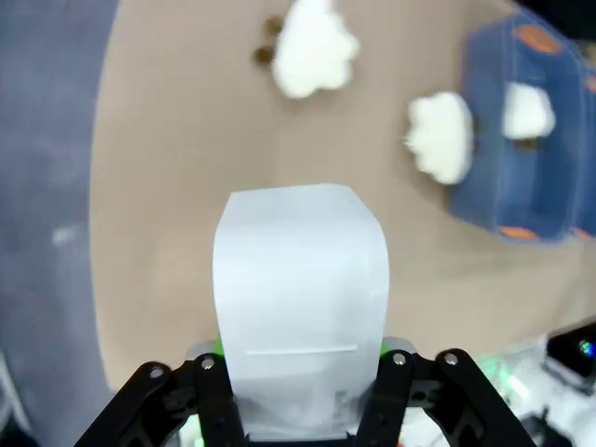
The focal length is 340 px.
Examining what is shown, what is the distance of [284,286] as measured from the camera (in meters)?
0.084

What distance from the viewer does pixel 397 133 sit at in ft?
1.188

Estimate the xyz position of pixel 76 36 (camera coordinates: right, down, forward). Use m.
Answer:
(-0.670, -0.584, 0.749)

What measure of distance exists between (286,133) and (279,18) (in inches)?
4.84

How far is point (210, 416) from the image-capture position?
8.2 centimetres

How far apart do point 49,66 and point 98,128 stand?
0.835m

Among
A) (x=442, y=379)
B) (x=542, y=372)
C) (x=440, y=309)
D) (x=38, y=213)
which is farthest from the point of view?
(x=38, y=213)

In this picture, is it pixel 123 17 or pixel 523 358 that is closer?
pixel 123 17

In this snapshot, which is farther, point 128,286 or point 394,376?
point 128,286

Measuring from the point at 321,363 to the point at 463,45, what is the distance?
431 mm

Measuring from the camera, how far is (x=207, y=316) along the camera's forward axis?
355 mm

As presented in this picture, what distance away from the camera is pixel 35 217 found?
2.774 ft

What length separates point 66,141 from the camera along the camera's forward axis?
82.9 cm

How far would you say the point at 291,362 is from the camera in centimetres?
9.2

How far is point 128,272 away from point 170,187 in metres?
0.101

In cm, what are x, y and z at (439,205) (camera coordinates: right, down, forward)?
(18.0, -3.0, 40.3)

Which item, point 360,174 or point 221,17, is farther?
point 360,174

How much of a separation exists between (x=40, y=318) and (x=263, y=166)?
43.65 inches

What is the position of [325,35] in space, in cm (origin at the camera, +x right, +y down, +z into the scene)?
(2.6, -17.8, 27.7)

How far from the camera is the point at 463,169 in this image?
14.04 inches

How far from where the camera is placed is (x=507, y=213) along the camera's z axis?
0.435m

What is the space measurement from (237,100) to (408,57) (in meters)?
0.203

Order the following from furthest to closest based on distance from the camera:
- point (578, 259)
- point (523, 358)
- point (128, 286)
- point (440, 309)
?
1. point (523, 358)
2. point (578, 259)
3. point (440, 309)
4. point (128, 286)
